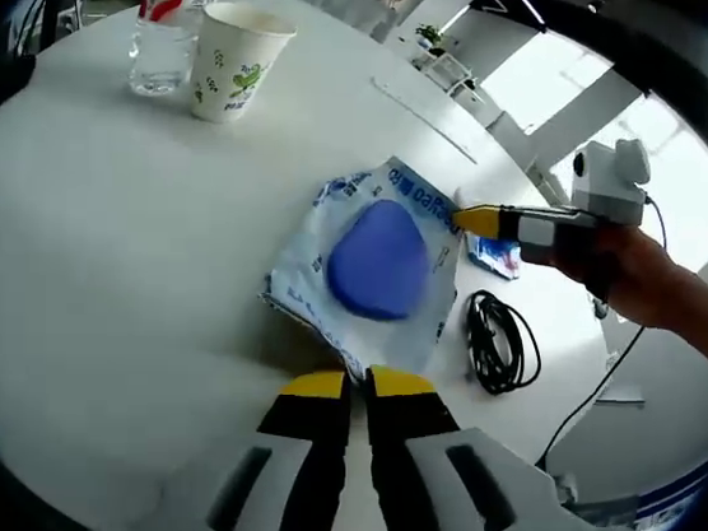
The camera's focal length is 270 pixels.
Prompt: Which has the lower depth value, point (x=252, y=233) or point (x=445, y=162)?
A) point (x=252, y=233)
B) point (x=445, y=162)
Response: A

Prompt: How far does the camera sit from point (x=427, y=318)?
A) 7.2 inches
B) 3.4 inches
C) 0.8 inches
D) 1.7 inches
Response: A

Prompt: depth of point (x=548, y=87)
A) 185.3 inches
B) 42.1 inches
C) 88.4 inches
D) 20.1 inches
Response: C

Prompt: What distance separates point (x=366, y=101) from the camera?
A) 12.8 inches
B) 3.4 inches
C) 8.3 inches
D) 5.3 inches
Response: A

Prompt: Check if point (x=236, y=61) is closer to camera than point (x=478, y=107).
A) Yes
B) No
Response: A

Prompt: need distance point (x=478, y=107) to point (x=548, y=87)
A) 80.0 inches
B) 44.6 inches
C) 257.7 inches
D) 143.6 inches
Response: B

